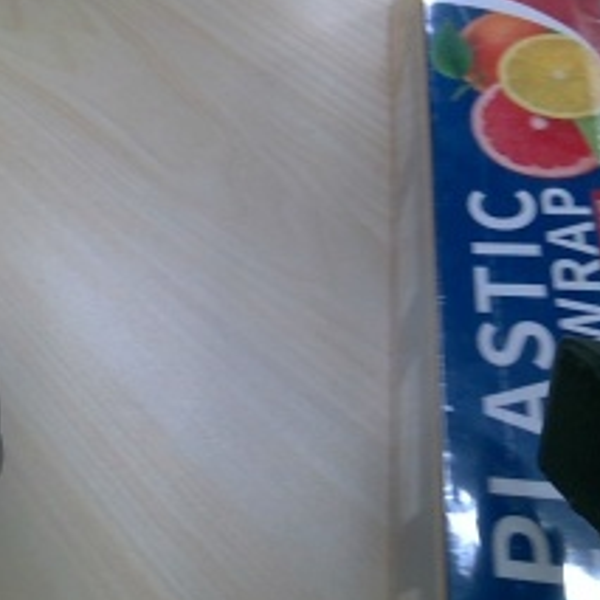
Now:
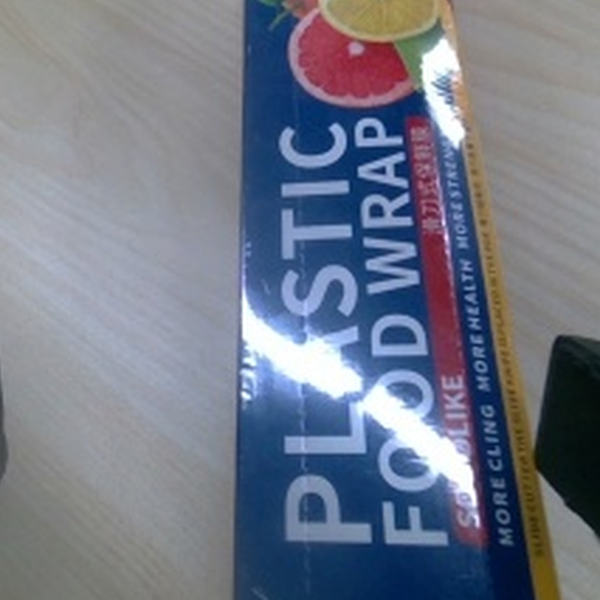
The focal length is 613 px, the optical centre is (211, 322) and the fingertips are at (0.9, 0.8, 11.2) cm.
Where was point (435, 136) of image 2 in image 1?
out of view
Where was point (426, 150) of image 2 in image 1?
out of view
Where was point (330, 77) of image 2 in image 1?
[515, 148]
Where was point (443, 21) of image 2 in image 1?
out of view
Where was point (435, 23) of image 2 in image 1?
out of view
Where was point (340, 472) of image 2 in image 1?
[545, 515]
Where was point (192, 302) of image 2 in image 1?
[340, 344]
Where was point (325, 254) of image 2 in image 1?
[519, 311]
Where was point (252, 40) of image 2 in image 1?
[436, 109]
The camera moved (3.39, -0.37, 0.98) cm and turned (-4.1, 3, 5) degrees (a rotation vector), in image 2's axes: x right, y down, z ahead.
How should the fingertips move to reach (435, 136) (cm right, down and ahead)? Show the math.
In image 1: out of view, so can't triangulate
Depth by eye ≈ 12.5 cm
Right of the camera = (x - centre x) * depth / focal length = (435 - 211) * 12.5 / 613 = 4.6 cm
Down from the camera = (y - centre y) * depth / focal length = (136 - 322) * 12.5 / 613 = -3.8 cm
From the fingertips = (right, down, depth) - fingertips = (4.6, -3.8, 12.5) - (0.9, 0.8, 11.2) = (3.7, -4.6, 1.3) cm
Would closing now pinch that exact spot? no
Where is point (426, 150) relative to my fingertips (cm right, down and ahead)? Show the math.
In image 1: out of view, so can't triangulate
Depth by eye ≈ 12.4 cm
Right of the camera = (x - centre x) * depth / focal length = (426 - 211) * 12.4 / 613 = 4.3 cm
Down from the camera = (y - centre y) * depth / focal length = (150 - 322) * 12.4 / 613 = -3.5 cm
From the fingertips = (right, down, depth) - fingertips = (4.3, -3.5, 12.4) - (0.9, 0.8, 11.2) = (3.4, -4.3, 1.2) cm
Would closing now pinch that exact spot? no
